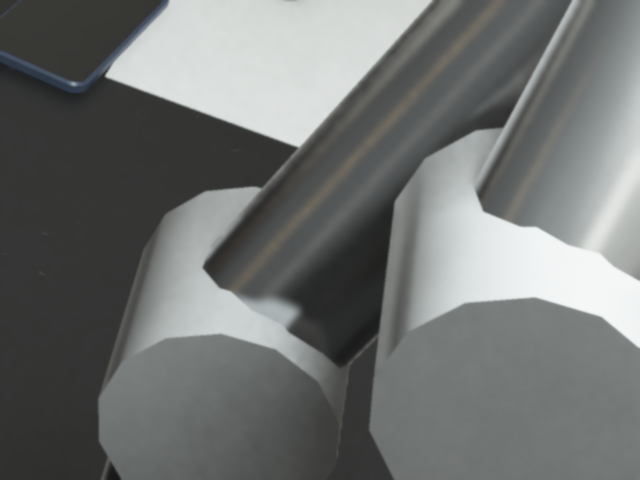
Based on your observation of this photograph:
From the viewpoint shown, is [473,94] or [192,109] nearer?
[473,94]

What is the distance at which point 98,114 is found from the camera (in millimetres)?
1174

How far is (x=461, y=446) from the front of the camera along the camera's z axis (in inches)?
22.57

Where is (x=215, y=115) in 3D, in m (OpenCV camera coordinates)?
(-0.063, -0.075, 1.209)

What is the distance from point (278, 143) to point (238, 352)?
1.783 feet

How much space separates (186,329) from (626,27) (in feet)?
0.64

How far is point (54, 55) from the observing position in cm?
119.5

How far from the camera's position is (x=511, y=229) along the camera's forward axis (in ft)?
1.87

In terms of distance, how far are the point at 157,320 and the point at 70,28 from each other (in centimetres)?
57.0

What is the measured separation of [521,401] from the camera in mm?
562

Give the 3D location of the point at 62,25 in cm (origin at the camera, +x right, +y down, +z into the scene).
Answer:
(-15.8, -13.2, 122.5)

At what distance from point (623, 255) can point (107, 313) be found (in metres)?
0.50

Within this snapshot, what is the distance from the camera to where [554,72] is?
57.7 centimetres

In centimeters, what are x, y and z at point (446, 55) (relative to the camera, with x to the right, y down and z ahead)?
(4.0, -5.8, 62.9)

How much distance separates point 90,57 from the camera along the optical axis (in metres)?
1.21

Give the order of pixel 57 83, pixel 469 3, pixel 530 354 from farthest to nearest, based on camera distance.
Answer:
pixel 57 83, pixel 469 3, pixel 530 354

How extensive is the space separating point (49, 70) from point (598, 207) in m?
0.67

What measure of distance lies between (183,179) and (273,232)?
0.48 metres

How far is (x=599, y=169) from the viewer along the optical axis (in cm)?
56.4

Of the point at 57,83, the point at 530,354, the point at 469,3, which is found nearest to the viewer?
the point at 530,354

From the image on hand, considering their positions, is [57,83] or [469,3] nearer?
[469,3]

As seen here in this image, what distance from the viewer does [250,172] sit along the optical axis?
3.844 feet

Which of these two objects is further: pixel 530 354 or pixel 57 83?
pixel 57 83
